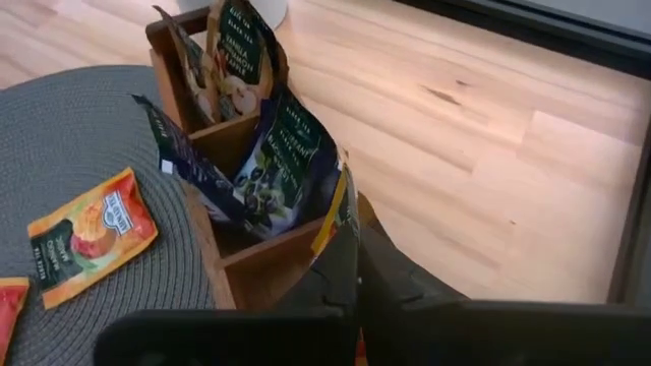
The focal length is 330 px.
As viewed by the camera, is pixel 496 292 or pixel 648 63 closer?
pixel 496 292

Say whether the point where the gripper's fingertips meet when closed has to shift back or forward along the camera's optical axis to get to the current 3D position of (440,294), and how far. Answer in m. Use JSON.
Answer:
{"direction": "back", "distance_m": 0.046}

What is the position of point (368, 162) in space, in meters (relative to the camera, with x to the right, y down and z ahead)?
(0.032, -0.016, 0.227)

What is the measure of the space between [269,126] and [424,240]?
114 millimetres

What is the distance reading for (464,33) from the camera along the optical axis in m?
0.274

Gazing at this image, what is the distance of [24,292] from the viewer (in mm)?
199

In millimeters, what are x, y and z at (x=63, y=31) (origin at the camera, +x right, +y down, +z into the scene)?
(-248, -148, 313)

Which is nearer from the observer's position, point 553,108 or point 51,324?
point 51,324

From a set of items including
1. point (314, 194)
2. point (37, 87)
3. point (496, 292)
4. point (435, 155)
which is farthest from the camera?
point (37, 87)

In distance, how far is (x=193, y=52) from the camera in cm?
18.4

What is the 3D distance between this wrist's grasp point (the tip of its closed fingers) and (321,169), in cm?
4.6

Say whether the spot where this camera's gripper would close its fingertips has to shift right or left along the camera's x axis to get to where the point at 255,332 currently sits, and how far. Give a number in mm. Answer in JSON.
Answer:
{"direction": "left", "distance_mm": 18}

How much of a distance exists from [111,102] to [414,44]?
0.832 feet

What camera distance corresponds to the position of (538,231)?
0.197m

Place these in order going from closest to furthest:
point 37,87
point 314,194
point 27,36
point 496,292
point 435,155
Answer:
point 314,194
point 496,292
point 435,155
point 37,87
point 27,36

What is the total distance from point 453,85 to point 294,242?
0.590 ft

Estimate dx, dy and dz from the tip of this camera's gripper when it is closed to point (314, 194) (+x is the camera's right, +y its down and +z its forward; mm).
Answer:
(-14, -14, 41)

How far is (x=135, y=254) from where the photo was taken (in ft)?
0.670

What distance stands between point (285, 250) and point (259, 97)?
0.087 meters

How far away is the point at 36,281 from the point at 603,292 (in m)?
0.335

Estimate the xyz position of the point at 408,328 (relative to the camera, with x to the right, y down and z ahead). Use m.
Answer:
(0.015, 0.025, 0.057)

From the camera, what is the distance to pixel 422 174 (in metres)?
0.220

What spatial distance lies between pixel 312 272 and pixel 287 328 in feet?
0.122

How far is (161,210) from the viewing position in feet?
0.724

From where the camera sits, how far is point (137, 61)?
287mm

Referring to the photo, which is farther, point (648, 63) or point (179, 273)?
point (648, 63)

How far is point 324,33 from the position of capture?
0.936 ft
